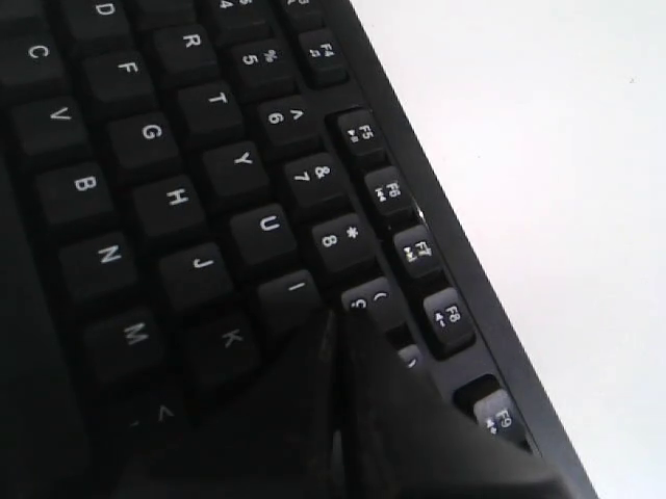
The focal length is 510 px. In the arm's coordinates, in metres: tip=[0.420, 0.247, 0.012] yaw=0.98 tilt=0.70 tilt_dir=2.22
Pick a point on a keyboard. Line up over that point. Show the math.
Keyboard: at (219, 177)
Where the gripper would land: (331, 372)
Gap right in the picture: about -0.031 m
Gap up in the picture: about 0.048 m
Picture right, in the arm's axes = (cos(yaw), sin(yaw)) = (cos(0.98), sin(0.98)) = (0.557, 0.830)
Picture up, in the arm's axes = (-sin(yaw), cos(yaw)) = (-0.830, 0.557)
Move = gap right * picture right + gap up * picture up = -0.031 * (0.557, 0.830) + 0.048 * (-0.830, 0.557) = (-0.057, 0.001) m
Goal = tip + move = (0.420, 0.247) + (-0.057, 0.001) = (0.363, 0.248) m
Distance to move = sqrt((-0.057)^2 + 0.001^2) = 0.057 m
Lined up to begin with (within 0.02 m)? 0.057 >= 0.02, so no
